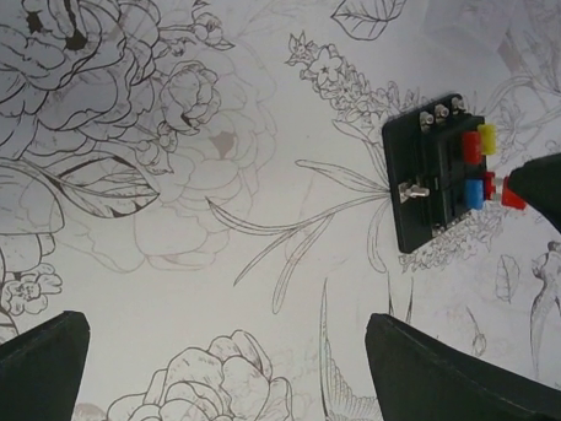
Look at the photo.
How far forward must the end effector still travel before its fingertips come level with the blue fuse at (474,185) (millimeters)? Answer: About 145 millimeters.
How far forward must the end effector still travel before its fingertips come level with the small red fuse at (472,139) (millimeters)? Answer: About 157 millimeters.
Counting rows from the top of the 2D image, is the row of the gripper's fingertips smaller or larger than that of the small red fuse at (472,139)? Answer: The row number is larger for the gripper's fingertips.
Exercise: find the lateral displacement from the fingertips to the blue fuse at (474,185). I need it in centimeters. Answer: Probably 15.7 centimeters right.
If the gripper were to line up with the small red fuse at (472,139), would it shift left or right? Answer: Right.
